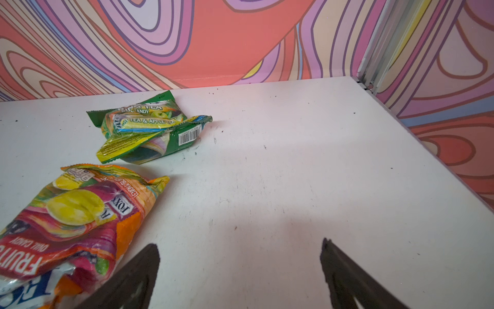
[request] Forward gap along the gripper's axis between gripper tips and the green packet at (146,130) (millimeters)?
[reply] About 119 mm.
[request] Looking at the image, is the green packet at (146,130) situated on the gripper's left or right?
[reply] Left.
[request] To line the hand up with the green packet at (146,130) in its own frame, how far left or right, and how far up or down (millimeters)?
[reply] Left by 96 mm / up by 24 mm.
